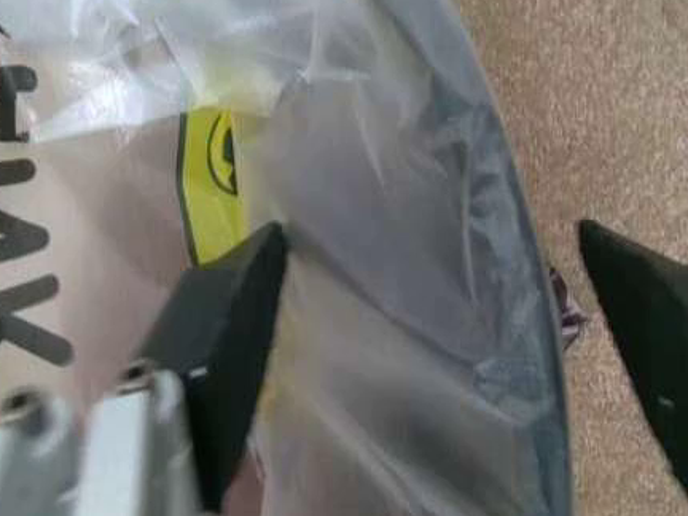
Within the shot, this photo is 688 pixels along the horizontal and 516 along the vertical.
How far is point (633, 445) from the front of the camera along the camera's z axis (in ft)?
0.97

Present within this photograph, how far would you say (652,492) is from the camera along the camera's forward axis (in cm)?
28.9

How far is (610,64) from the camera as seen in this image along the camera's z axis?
1.027 ft

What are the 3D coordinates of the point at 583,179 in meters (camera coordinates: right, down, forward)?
(0.151, -0.037, 0.315)

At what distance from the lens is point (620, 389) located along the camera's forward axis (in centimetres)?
29.9

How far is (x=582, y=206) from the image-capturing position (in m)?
0.32

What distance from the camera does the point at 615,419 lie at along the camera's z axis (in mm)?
299

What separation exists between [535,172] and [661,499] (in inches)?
6.42

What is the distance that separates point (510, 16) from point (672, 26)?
0.323ft

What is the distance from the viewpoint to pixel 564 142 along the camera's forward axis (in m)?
0.32

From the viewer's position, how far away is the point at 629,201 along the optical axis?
0.999 ft

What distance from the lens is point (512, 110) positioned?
333 millimetres

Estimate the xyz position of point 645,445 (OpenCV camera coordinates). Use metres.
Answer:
(0.178, 0.083, 0.292)

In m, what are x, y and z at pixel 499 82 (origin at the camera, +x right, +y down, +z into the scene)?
(0.104, -0.088, 0.337)
